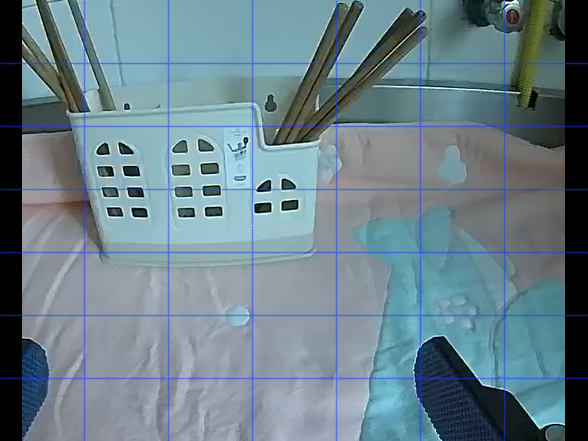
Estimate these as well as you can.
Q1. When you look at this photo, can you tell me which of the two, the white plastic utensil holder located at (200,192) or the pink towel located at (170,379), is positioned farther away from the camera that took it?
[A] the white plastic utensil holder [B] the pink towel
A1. A

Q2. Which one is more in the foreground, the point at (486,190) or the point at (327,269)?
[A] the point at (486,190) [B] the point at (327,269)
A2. B

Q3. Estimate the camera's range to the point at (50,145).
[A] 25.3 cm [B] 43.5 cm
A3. B

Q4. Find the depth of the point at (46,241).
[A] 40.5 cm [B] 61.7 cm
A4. A

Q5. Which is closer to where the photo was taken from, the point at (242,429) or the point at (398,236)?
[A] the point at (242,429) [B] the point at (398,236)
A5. A

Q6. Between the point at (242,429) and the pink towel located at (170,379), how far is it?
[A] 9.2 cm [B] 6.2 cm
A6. B

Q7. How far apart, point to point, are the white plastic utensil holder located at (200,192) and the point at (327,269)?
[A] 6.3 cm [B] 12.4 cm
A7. B

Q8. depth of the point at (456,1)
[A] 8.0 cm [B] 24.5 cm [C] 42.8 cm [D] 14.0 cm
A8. C

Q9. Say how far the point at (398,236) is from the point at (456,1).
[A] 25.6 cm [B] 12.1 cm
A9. A

